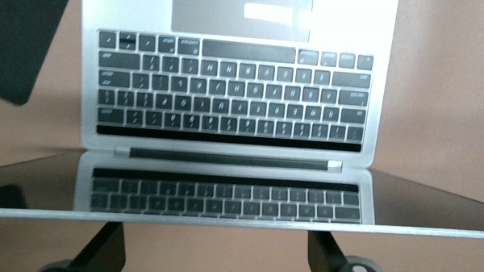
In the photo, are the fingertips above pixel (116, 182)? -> No.
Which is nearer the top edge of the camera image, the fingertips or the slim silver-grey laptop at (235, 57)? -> The slim silver-grey laptop at (235, 57).
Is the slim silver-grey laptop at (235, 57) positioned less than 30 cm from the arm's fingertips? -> Yes.
